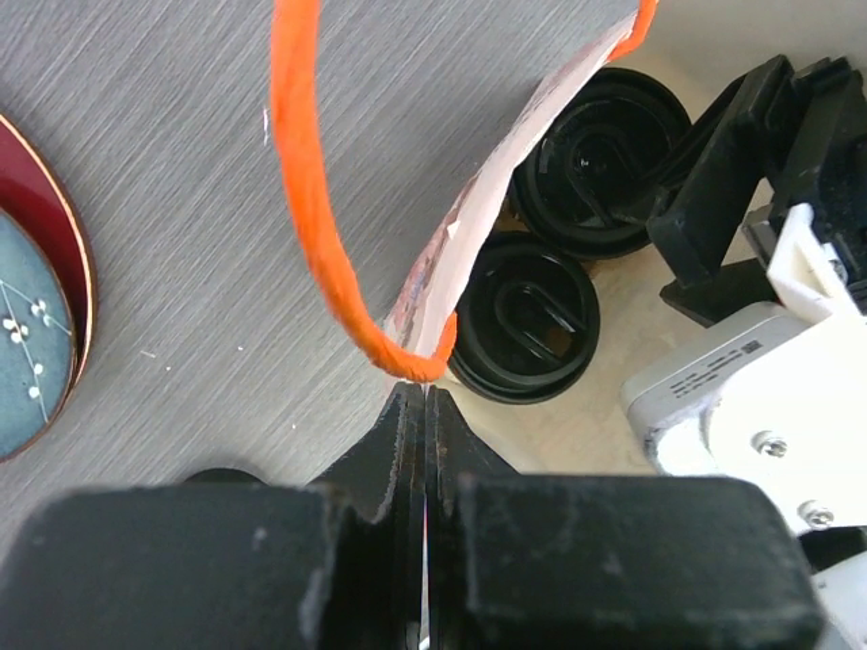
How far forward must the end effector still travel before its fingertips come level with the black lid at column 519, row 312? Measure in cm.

16.0 cm.

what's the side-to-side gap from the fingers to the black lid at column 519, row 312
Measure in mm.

Right 63 mm.

